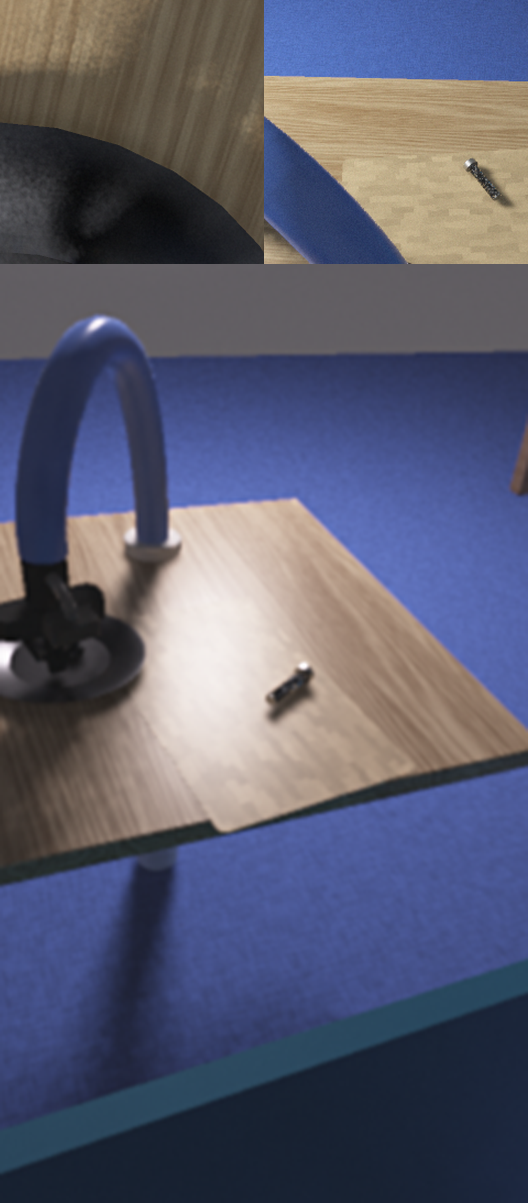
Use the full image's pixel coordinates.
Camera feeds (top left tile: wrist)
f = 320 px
1. How far away does the plate seen at column 49, row 254 sit from the point where this was shot (cm)? Tell me briefly.
The camera is 10.7 cm from the plate seen at column 49, row 254.
2. What is the distance between the camera and the surface at column 105, row 35 (cm)? Tell me briefly.
10.7 cm or so.
3. what is distance between the plate seen at column 49, row 254 and the surface at column 9, row 248
In cm, please. Tell me briefly.
My estimate is 1.4 cm.
4. what is distance of the surface at column 9, row 248 to the camera
In cm, please. Tell me briefly.
The depth is 10.5 cm.
5. How far is the surface at column 92, row 122 from where the picture was taken (cm)? Tell me briefly.
Maybe 11.0 cm.
6. Has the surface at column 263, row 47 got more than 6.3 cm of space between it and the camera? Answer yes or no.
Yes
7. Tell me if the surface at column 15, row 25 is nearer to the camera than 20 cm. Answer yes or no.
Yes
8. How far away from the viewer does the surface at column 227, row 41 sit (cm)? Tell me briefly.
11.3 cm or so.
